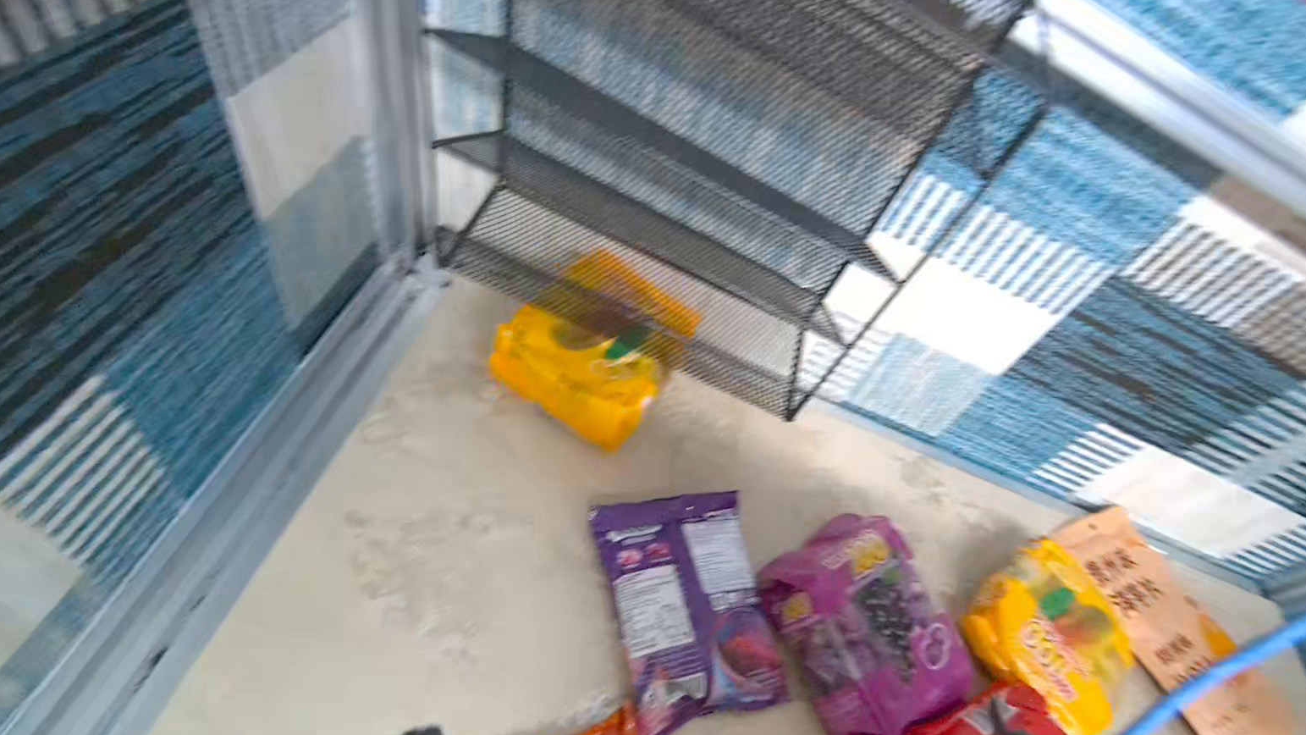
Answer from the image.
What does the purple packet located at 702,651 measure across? Approximately 4.6 inches
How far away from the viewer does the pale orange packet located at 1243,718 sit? Approximately 22.2 inches
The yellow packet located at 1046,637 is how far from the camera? Approximately 20.6 inches
